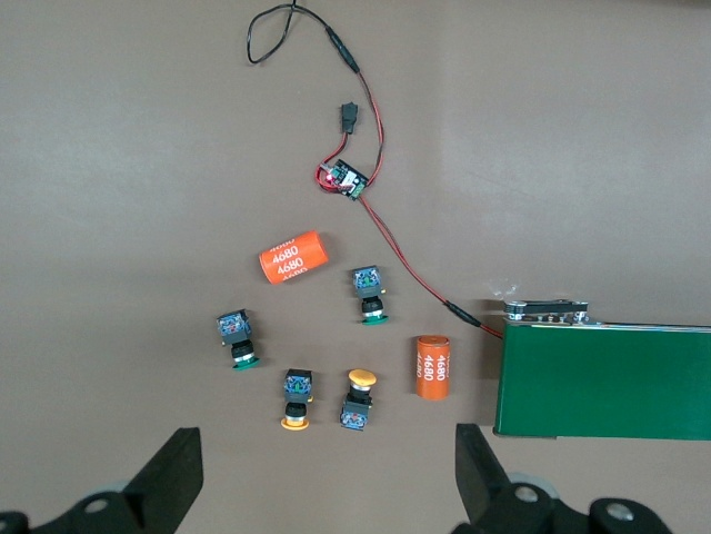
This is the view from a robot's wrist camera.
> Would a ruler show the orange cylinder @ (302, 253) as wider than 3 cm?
yes
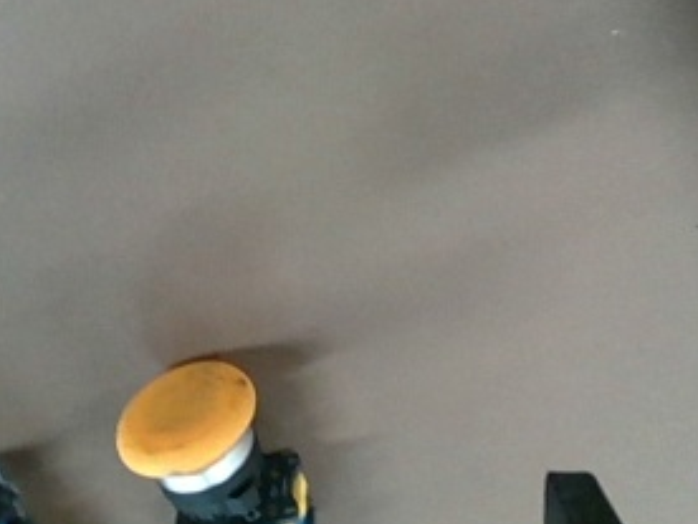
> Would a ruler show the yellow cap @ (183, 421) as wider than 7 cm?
no
